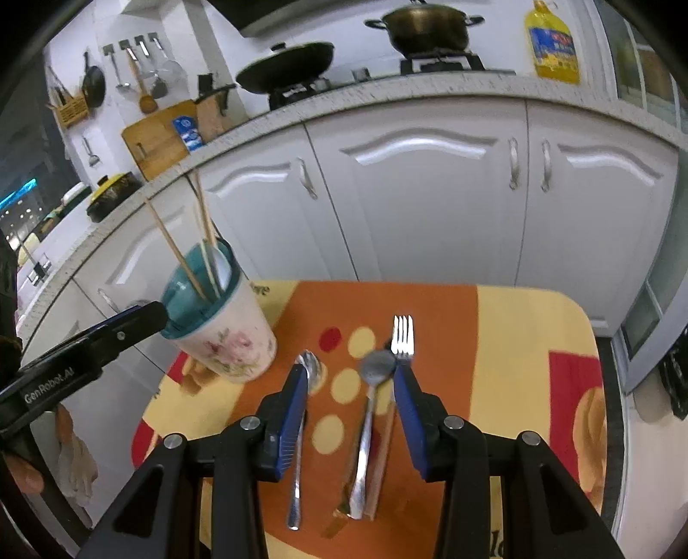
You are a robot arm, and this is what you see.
Input: Pick the farther one: the spot at (356, 471) or the spot at (403, 164).
A. the spot at (403, 164)
B. the spot at (356, 471)
Output: A
Input: Pick the farther one: the spot at (289, 385) or the spot at (392, 422).
A. the spot at (289, 385)
B. the spot at (392, 422)
Output: B
Input: Depth estimate for the spot at (131, 392), please.
A. 31.9 cm
B. 53.6 cm
C. 89.9 cm
Output: B
